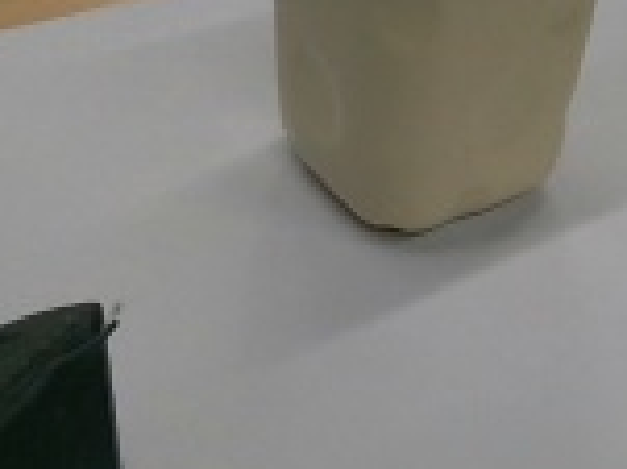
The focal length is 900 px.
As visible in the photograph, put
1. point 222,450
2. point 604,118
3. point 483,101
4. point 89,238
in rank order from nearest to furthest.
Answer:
point 222,450 → point 483,101 → point 89,238 → point 604,118

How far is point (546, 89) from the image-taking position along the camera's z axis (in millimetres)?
274

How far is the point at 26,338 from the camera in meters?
0.087

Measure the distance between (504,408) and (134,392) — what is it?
0.330 feet

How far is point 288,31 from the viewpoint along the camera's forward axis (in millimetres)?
289

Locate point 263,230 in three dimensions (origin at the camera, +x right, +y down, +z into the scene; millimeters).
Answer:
(-15, -1, 299)

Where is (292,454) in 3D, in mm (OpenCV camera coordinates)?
(-5, 57, 231)

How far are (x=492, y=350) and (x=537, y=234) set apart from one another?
5.7 centimetres

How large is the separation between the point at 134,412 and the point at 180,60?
18.3cm

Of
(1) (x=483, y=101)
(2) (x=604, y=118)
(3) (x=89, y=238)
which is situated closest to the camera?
(1) (x=483, y=101)

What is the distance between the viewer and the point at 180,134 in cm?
34.0

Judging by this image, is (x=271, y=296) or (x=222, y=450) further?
(x=271, y=296)

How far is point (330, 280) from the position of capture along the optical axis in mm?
280

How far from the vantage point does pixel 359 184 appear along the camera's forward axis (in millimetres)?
282

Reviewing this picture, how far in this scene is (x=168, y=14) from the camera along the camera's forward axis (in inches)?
16.11

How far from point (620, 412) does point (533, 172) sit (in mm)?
93

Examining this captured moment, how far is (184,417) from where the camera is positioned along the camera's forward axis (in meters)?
0.241

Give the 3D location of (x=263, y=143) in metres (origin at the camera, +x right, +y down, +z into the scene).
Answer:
(-0.017, -0.033, 0.336)

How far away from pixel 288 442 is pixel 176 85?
0.590ft

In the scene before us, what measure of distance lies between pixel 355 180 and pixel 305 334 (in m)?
0.053

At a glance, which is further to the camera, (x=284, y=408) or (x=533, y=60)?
(x=533, y=60)

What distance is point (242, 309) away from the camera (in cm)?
27.1

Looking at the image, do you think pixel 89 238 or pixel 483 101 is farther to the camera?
pixel 89 238
